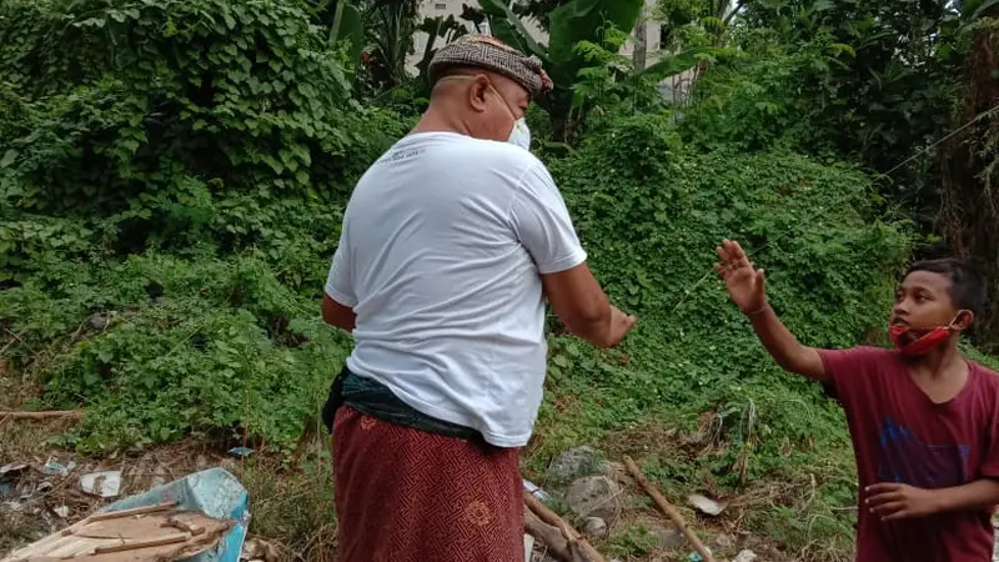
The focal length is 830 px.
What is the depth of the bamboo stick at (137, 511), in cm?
294.8
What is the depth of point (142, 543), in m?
2.66
